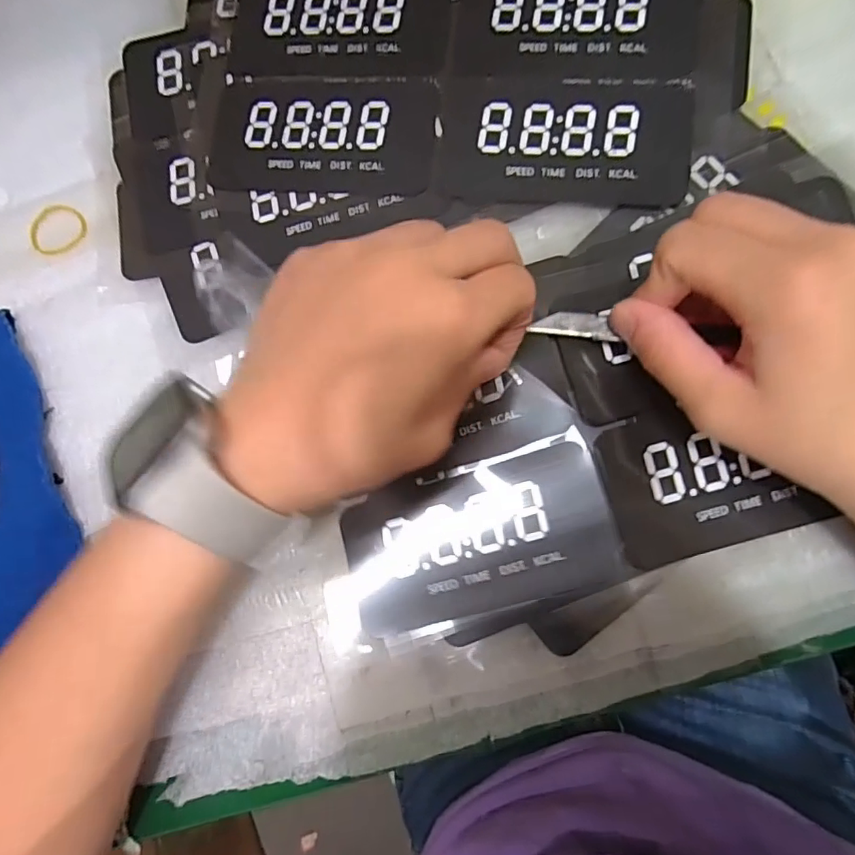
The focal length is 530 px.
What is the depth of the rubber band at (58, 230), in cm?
27.3
